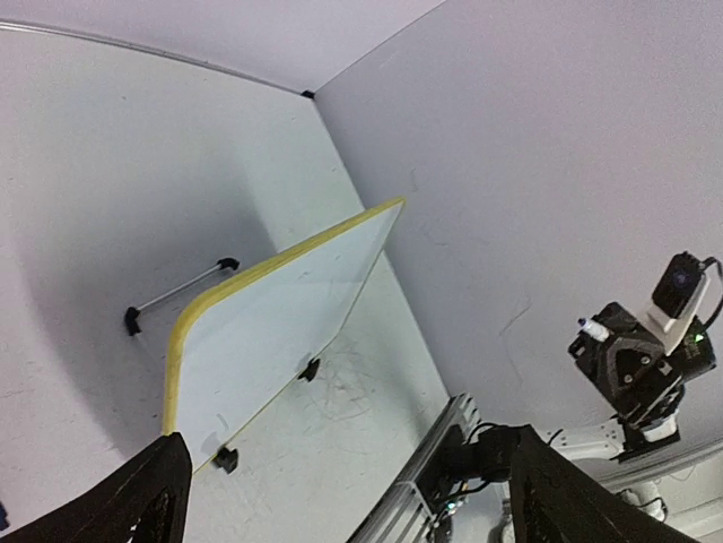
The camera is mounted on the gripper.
In the approach direction, what's the distance between the fingertips and the board seen at [244, 338], in inches? Format: JSON

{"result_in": 4.6}

Need the left-right offset of the board seen at [244, 338] wrt the fingertips. (in inches) Format: JSON Count right as positive.

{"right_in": -2.5}

Align with the white marker seen at [593, 328]: left or right? Format: JSON

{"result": "right"}

Distance from the jaw tips to the white marker seen at [593, 328] along the approach axis, in inches? Format: JSON

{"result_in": 5.0}

